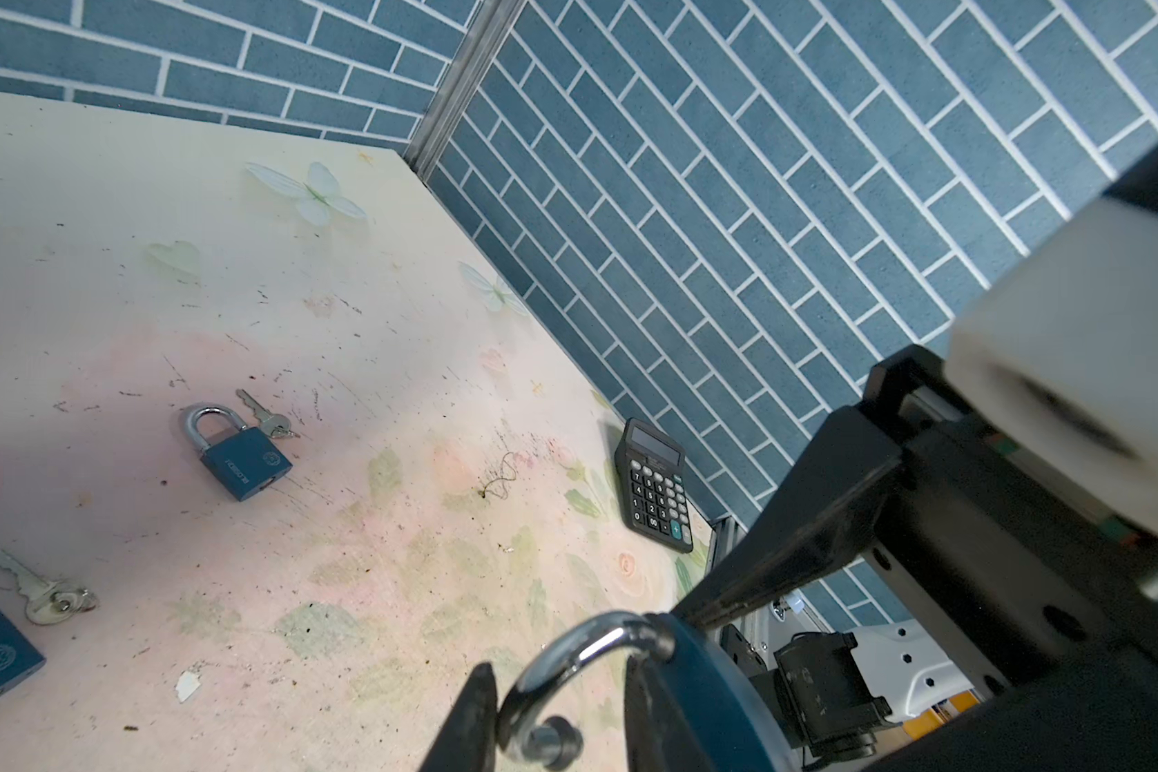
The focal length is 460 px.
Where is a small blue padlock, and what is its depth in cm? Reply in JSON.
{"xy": [243, 460], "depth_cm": 29.4}
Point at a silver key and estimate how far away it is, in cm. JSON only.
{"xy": [275, 425], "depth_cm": 33.4}
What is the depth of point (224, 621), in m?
0.26
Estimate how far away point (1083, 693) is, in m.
0.08
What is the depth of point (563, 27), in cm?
61.0
